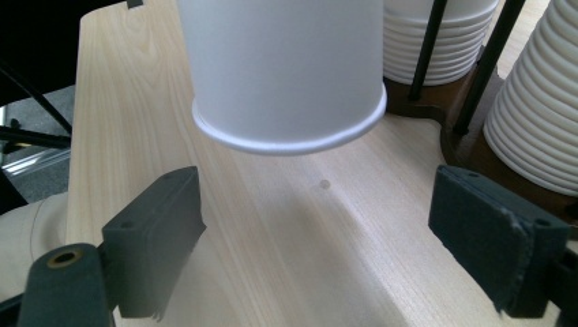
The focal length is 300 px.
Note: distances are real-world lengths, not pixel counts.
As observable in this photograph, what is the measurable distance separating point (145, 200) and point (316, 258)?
96 millimetres

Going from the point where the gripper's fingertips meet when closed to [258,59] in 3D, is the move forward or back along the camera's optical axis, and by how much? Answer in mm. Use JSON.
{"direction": "back", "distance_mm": 28}

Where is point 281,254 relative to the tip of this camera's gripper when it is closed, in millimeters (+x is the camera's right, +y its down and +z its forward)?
(-12, 40, 39)

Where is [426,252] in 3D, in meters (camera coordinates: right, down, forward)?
(0.066, 0.043, 0.143)

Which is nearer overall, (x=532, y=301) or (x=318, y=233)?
(x=532, y=301)

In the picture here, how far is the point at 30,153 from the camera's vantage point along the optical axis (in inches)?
47.32

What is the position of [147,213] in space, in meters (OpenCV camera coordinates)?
(-0.032, 0.012, 0.068)

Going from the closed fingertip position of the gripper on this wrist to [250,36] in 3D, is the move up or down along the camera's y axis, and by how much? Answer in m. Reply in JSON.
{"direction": "up", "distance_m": 0.041}

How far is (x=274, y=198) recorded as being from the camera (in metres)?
0.173

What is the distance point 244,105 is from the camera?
9.4 cm

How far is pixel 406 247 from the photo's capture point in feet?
0.476

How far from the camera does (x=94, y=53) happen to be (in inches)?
12.40

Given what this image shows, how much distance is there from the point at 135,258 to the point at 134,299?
0.034 feet

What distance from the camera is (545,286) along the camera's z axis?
63 mm

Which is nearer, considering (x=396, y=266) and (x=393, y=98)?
(x=396, y=266)

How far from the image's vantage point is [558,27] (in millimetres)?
115

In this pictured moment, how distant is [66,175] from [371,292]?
1305mm

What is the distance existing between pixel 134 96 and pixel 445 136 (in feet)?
0.801

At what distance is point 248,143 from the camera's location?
102 mm

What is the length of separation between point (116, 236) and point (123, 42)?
33.2cm

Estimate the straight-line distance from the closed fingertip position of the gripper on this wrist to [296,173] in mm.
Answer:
69

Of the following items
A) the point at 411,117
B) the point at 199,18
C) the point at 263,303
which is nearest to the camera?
the point at 199,18

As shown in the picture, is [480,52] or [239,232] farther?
[480,52]

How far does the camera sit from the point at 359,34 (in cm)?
8.7

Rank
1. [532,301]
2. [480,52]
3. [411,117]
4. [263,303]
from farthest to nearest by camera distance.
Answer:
[480,52], [411,117], [263,303], [532,301]

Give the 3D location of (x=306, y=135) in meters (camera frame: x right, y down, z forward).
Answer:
(0.006, -0.009, 0.098)

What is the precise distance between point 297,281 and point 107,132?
0.187 m
